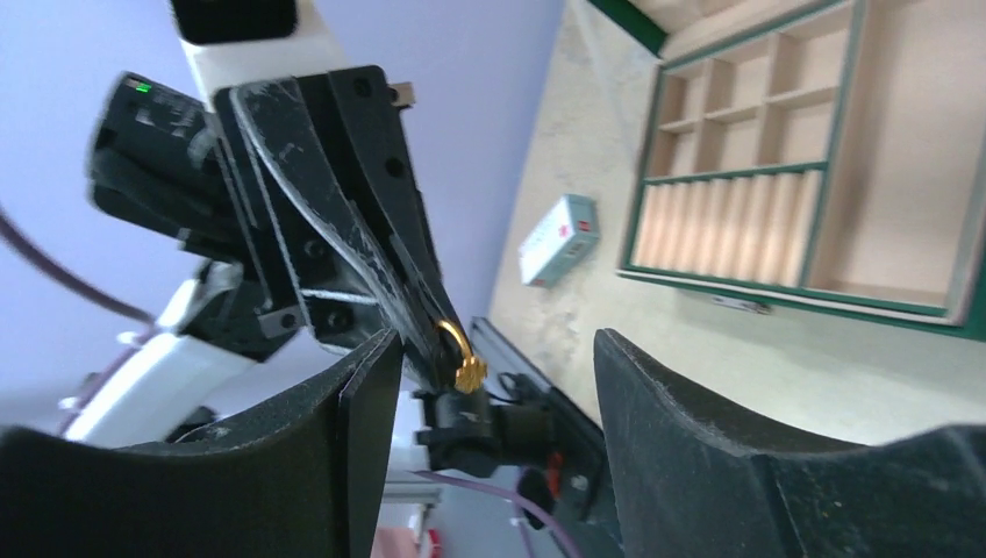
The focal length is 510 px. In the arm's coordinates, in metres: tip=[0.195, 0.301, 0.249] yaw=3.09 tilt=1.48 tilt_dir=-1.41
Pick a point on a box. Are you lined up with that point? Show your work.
Box: at (563, 237)
Going straight down, the gripper lands at: (956, 406)
Offset right in the image ≈ -0.263 m
Offset up in the image ≈ 0.227 m
Image right, in the arm's axes = (cos(yaw), sin(yaw)) = (cos(3.09), sin(3.09)) = (-0.999, 0.052)
Image up, in the arm's axes = (-sin(yaw), cos(yaw)) = (-0.052, -0.999)
Move = offset right × image right + offset up × image up = -0.263 × (-0.999, 0.052) + 0.227 × (-0.052, -0.999) = (0.251, -0.240) m
Target = tip + move = (0.195, 0.301) + (0.251, -0.240) = (0.446, 0.061) m
Distance to move = √(0.251² + (-0.240)²) = 0.347 m
Lined up (within 0.02 m)? 0.347 ≥ 0.02, so no
